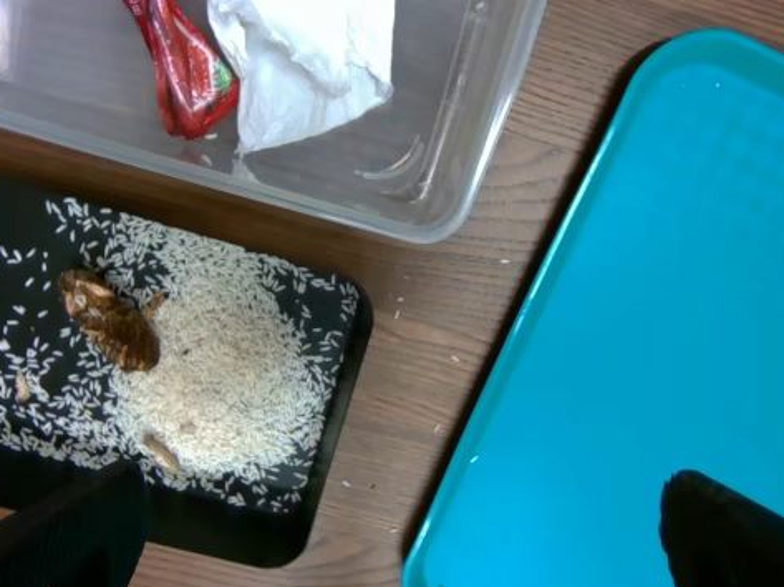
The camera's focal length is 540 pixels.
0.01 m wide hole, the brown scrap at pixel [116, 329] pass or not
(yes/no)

No.

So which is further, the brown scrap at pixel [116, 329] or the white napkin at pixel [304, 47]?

The brown scrap.

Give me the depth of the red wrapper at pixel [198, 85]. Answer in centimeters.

28 cm.

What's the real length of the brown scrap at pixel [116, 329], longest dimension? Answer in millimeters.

70 mm.

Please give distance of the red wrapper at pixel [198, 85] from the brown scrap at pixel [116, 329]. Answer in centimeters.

14 cm.

